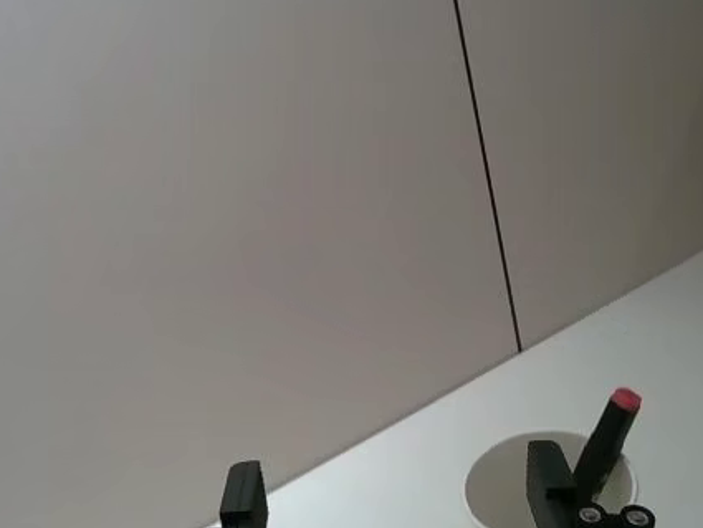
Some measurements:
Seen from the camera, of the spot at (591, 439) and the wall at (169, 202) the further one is the wall at (169, 202).
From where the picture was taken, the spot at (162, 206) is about 0.458 m away.
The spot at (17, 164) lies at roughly 0.411 m from the camera.
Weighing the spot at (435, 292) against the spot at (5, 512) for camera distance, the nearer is the spot at (5, 512).
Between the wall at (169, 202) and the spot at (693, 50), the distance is 0.553 m.
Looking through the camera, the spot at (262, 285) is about 0.505 m away.
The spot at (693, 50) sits 0.661 m from the camera.
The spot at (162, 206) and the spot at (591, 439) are 0.313 m apart.
